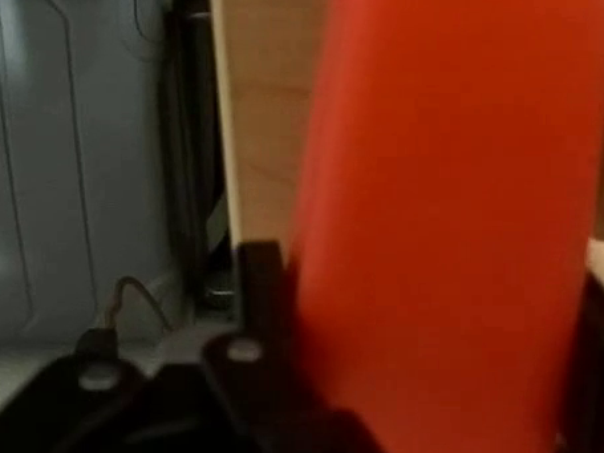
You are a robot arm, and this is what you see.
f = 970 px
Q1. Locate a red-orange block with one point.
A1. (459, 132)

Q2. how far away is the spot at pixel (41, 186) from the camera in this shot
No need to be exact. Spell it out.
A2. Eighty-three centimetres.

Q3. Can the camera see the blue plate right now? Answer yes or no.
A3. No.

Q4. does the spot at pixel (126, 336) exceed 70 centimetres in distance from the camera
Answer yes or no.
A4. Yes.

